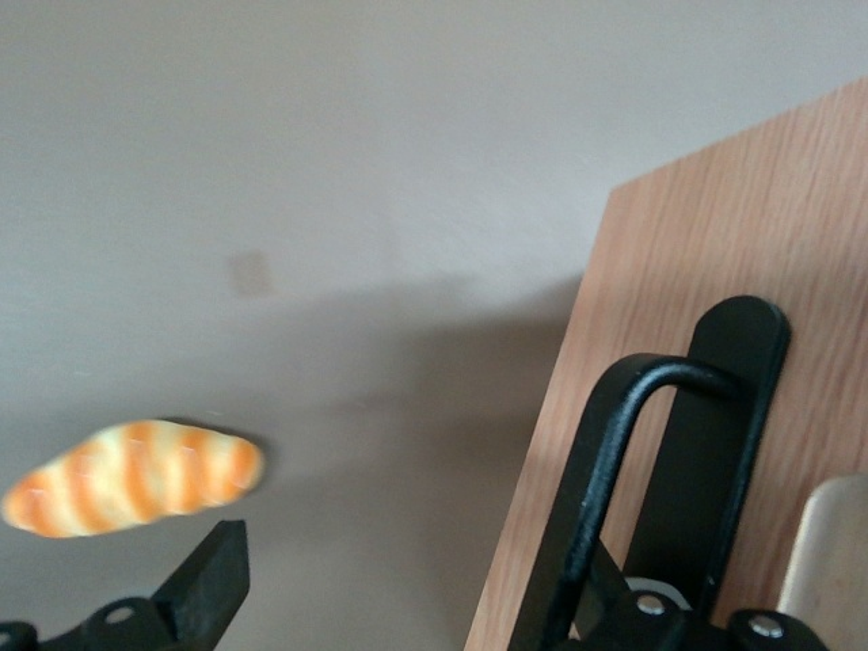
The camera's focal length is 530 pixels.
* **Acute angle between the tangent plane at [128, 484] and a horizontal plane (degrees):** 6°
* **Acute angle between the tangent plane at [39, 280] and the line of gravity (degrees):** 90°
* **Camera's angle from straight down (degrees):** 14°
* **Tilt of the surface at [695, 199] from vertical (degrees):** 4°
